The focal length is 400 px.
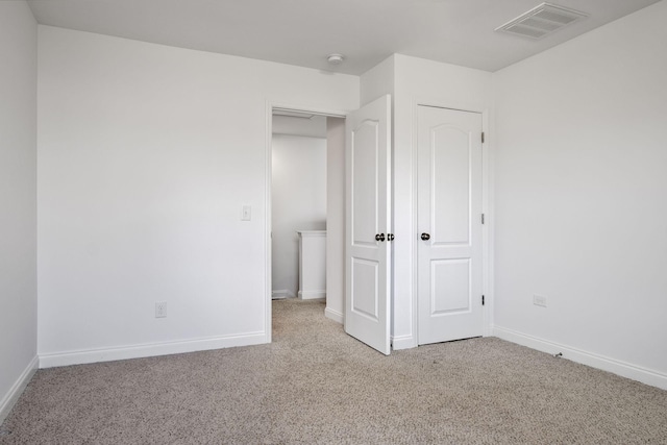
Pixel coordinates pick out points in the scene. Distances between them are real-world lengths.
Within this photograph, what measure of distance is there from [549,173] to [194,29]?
297 centimetres

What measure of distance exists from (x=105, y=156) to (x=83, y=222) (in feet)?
1.69

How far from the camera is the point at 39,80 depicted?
2861 millimetres

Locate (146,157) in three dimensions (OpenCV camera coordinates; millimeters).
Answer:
(-1468, -507, 3139)

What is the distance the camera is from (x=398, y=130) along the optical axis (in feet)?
11.0

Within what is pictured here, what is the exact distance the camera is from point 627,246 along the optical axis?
8.92ft

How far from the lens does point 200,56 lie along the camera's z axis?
330cm

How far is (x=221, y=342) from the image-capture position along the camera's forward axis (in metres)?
3.33

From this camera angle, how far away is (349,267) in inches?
146

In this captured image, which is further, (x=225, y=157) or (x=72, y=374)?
(x=225, y=157)

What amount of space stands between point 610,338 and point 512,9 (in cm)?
236

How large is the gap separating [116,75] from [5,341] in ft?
6.50

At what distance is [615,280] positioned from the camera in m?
2.80

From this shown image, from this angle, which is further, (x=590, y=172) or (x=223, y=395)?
(x=590, y=172)

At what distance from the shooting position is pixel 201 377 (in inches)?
106

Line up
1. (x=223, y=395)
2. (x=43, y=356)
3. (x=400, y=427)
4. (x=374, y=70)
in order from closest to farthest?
(x=400, y=427)
(x=223, y=395)
(x=43, y=356)
(x=374, y=70)

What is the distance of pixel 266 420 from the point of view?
2.10 meters

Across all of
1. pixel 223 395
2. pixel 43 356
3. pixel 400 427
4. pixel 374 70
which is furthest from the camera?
pixel 374 70

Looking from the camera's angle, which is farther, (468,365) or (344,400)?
(468,365)

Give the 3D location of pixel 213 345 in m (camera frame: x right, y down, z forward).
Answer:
(-1.00, 1.02, 3.31)

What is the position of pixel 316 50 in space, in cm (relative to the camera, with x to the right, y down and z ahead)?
(-14, -141, 328)

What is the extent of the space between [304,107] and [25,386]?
9.48 ft

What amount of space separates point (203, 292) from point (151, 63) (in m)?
1.88
